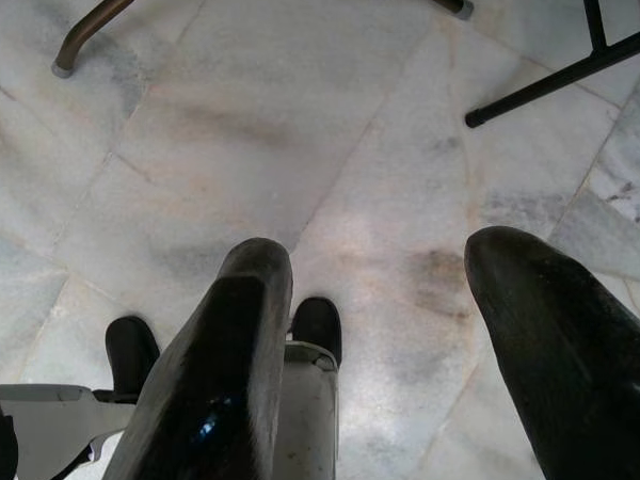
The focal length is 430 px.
the pale marble floor at (251, 142) depth estimate: 26.1in.
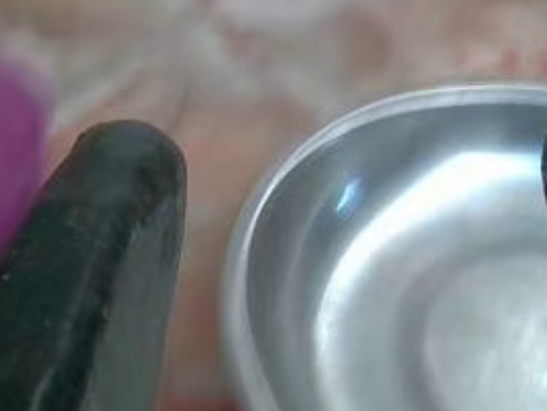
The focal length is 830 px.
the plate at (529, 328) depth estimate: 9.3in.
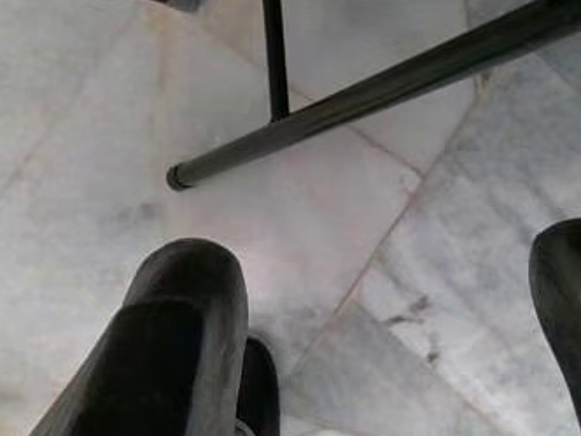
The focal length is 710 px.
point (133, 2) depth estimate: 26.8in.
